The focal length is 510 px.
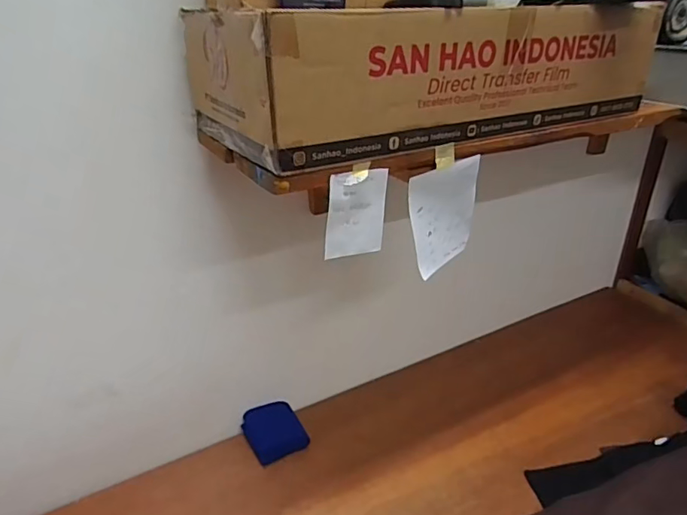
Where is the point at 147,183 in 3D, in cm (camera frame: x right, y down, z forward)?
(-30.8, -11.7, 80.1)

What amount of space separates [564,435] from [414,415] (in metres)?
0.318

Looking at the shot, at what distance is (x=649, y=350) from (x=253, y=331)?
104.2cm

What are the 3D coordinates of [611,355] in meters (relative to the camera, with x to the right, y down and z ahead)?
(0.702, 0.258, 1.316)

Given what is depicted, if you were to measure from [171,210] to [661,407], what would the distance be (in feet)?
3.641

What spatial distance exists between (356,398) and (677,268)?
1004 millimetres

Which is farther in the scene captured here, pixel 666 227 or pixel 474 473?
pixel 666 227

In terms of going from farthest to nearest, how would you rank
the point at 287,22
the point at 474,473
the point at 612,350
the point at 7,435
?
the point at 612,350 → the point at 474,473 → the point at 7,435 → the point at 287,22

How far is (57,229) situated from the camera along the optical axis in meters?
0.723

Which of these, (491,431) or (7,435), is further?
(491,431)

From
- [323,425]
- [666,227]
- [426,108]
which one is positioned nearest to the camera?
[426,108]

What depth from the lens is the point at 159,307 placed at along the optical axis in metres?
0.908

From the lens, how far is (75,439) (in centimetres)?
89.5

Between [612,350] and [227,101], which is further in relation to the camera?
[612,350]

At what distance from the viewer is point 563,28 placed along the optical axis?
0.650m

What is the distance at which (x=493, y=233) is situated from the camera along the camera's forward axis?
1527 millimetres

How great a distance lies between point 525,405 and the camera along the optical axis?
1.143m

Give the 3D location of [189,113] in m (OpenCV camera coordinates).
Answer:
(-0.237, -0.222, 0.782)

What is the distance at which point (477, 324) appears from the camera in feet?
5.276

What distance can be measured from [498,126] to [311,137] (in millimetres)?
277

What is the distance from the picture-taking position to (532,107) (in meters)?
0.682

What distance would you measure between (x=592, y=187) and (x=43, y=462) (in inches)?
59.15

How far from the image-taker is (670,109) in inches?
33.04
